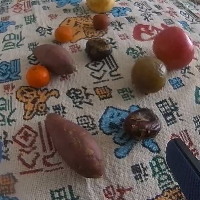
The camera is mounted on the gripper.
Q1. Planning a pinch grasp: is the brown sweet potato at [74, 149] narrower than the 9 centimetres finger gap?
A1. yep

